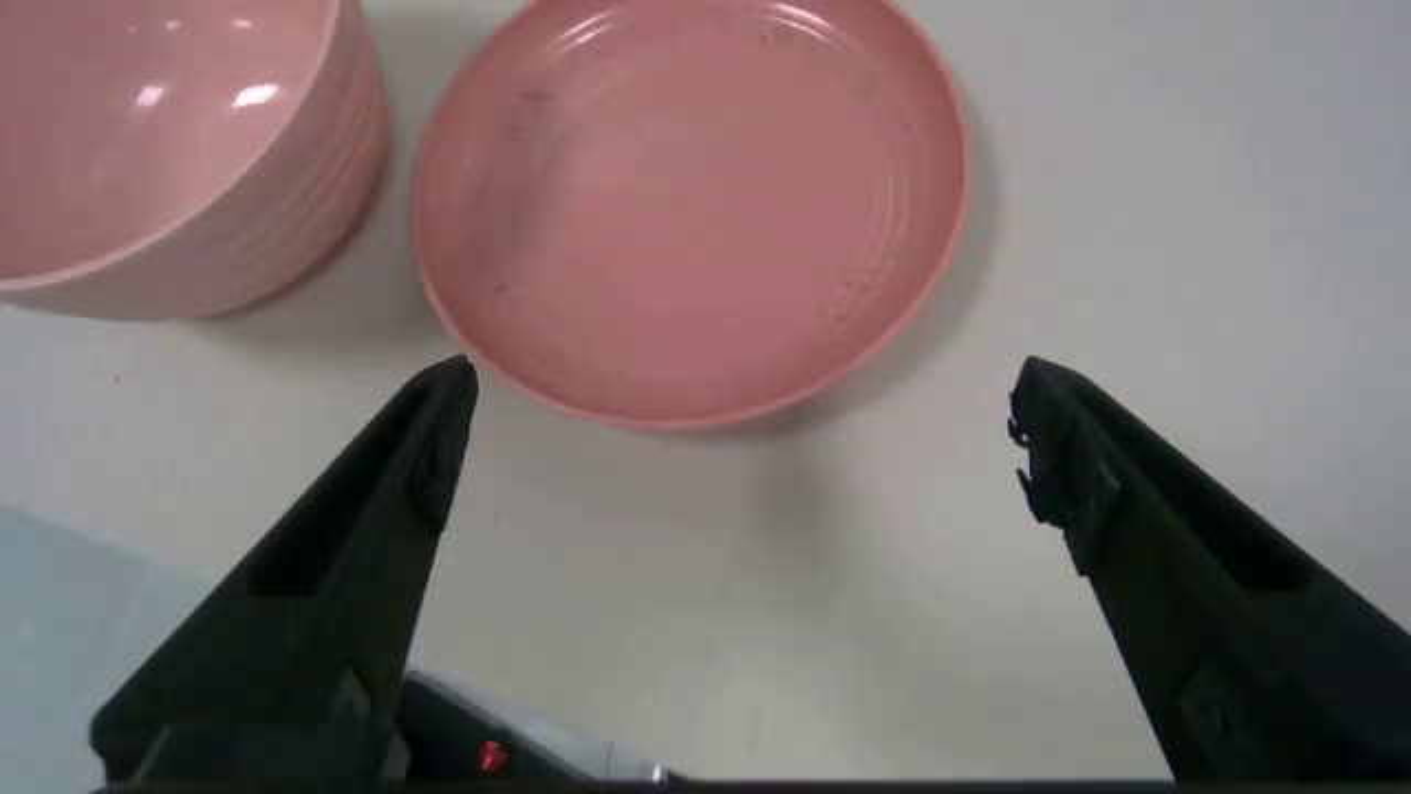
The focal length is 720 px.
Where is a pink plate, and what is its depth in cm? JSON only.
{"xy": [688, 195], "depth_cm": 22.5}
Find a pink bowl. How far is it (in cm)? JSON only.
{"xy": [179, 100], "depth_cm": 25.6}
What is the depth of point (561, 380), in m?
0.208
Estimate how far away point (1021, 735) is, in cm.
16.8
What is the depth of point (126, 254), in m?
0.164
